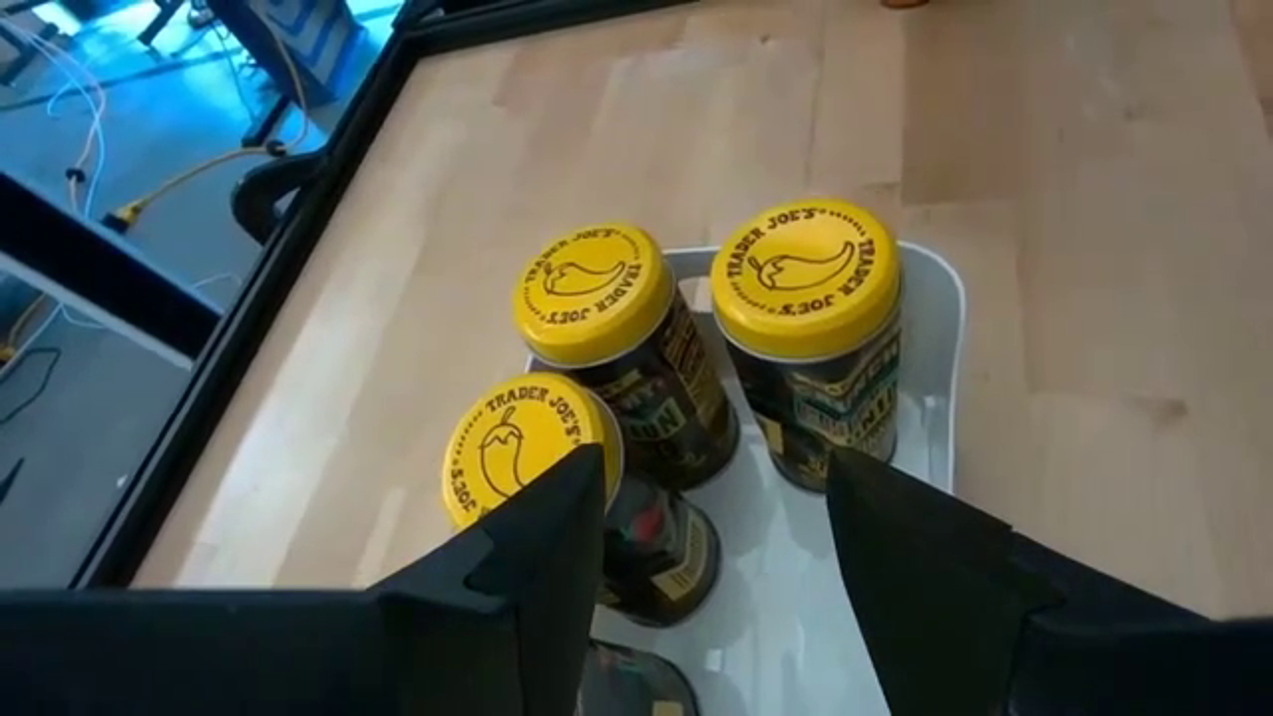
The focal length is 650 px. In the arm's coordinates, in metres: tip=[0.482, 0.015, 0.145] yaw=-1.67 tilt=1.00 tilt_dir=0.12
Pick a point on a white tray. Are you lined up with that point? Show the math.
White tray: at (766, 649)
Going straight down, the gripper lands at: (805, 645)
Gap right in the image ≈ -0.013 m
Gap up in the image ≈ 0.000 m
Image right, in the arm's axes = (cos(yaw), sin(yaw)) = (cos(-1.67), sin(-1.67)) = (-0.099, -0.995)
Image up, in the arm's axes = (-sin(yaw), cos(yaw)) = (0.995, -0.099)
Move = gap right × image right + gap up × image up = -0.013 × (-0.099, -0.995) + 0.000 × (0.995, -0.099) = (0.001, 0.013) m
New position = tip + move = (0.482, 0.015) + (0.001, 0.013) = (0.483, 0.028) m
Distance to move = √(0.001² + 0.013²) = 0.013 m
Lined up (within 0.02 m)? 0.013 < 0.02, so yes
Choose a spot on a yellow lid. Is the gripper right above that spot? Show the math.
Yellow lid: at (806, 267)
Going straight down, the gripper lands at: (805, 645)
Gap right in the image ≈ 0.024 m
Gap up in the image ≈ 0.069 m
Image right, in the arm's axes = (cos(yaw), sin(yaw)) = (cos(-1.67), sin(-1.67)) = (-0.099, -0.995)
Image up, in the arm's axes = (-sin(yaw), cos(yaw)) = (0.995, -0.099)
Move = gap right × image right + gap up × image up = 0.024 × (-0.099, -0.995) + 0.069 × (0.995, -0.099) = (0.066, -0.031) m
New position = tip + move = (0.482, 0.015) + (0.066, -0.031) = (0.548, -0.016) m
Distance to move = √(0.066² + (-0.031)²) = 0.073 m
Lined up (within 0.02 m)? 0.073 ≥ 0.02, so no
